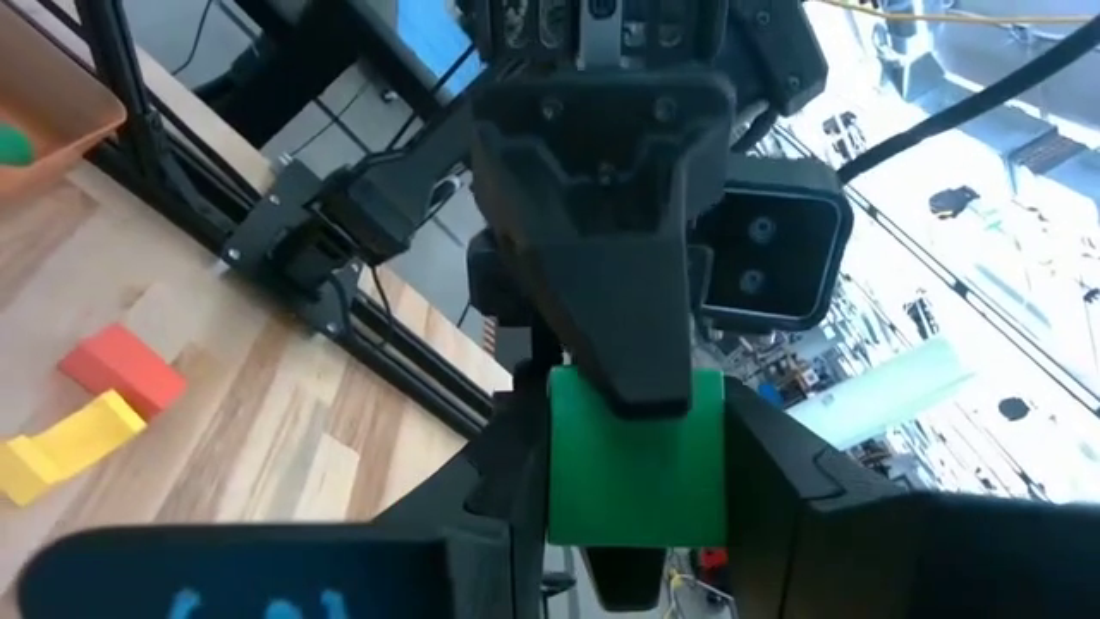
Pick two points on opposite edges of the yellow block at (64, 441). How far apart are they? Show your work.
Actual size ≈ 3.0 cm
Edge pixels: (54, 424), (82, 472)
Size in pixels = √((82 − 54)² + (472 − 424)²) = 56 px
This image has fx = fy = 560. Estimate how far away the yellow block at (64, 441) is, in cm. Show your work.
Depth = focal length × actual size / size in pixels = 560 × 3.0 / 56 = 30.0 cm
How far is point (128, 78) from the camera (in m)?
0.399
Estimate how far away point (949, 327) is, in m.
3.772
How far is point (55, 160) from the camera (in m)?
0.352
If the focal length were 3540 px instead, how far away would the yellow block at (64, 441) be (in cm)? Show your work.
Depth = focal length × actual size / size in pixels = 3540 × 3.0 / 56 = 189.6 cm
